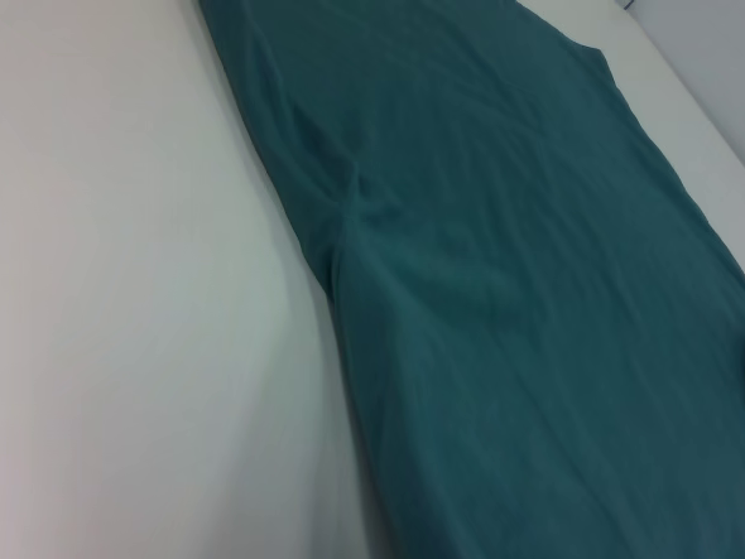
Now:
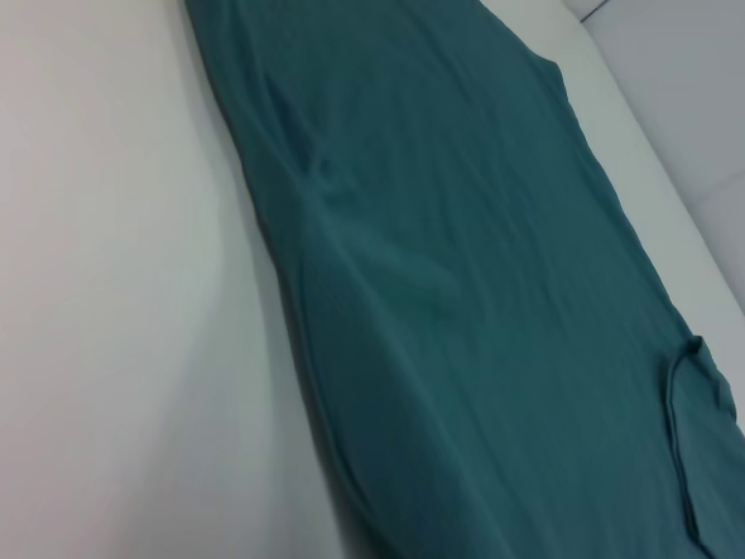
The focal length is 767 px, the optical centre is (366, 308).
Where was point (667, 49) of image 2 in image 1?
[713, 18]
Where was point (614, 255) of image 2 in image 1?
[682, 239]
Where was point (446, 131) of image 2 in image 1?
[492, 136]
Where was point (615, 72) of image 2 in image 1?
[661, 48]
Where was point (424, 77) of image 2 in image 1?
[464, 84]
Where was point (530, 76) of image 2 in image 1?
[573, 66]
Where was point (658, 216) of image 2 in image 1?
[724, 191]
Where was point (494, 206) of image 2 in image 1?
[549, 206]
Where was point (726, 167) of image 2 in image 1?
out of view
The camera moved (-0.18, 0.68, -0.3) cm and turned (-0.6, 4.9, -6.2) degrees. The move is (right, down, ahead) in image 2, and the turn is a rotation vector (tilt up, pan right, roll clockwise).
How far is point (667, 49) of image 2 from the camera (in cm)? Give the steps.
Same point in image 1: (713, 18)
Lens distortion: small
Corrected for the turn = (713, 18) rotated by (0.6, -4.9, 6.2) degrees = (666, 54)
Parallax in y = 54 - 49 = 5 px, too small to triangulate
Estimated depth ~ 114.4 cm
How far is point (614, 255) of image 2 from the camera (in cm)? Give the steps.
Same point in image 1: (682, 239)
Lens distortion: small
Corrected for the turn = (682, 239) rotated by (0.6, -4.9, 6.2) degrees = (614, 263)
Parallax in y = 263 - 255 = 8 px, too small to triangulate
Estimated depth ~ 63.5 cm
